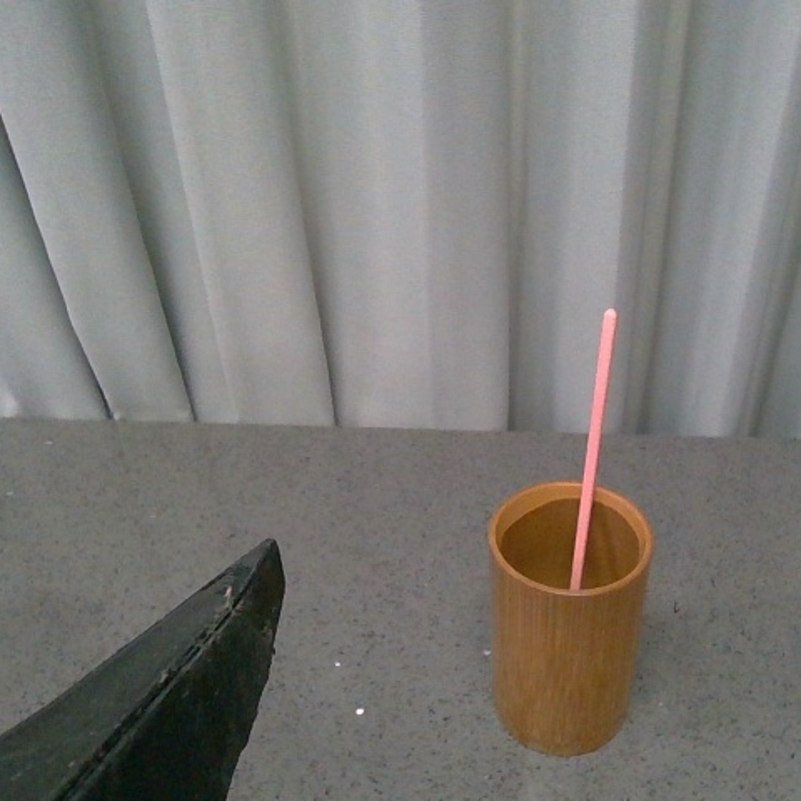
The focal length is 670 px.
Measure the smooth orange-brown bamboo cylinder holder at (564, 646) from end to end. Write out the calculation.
Actual size ≈ 14.8 cm
Edge pixels: (571, 483), (571, 755)
Size in pixels = 755 - 483 = 272 px
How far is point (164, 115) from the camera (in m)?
0.528
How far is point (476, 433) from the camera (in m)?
0.641
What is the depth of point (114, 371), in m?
0.622
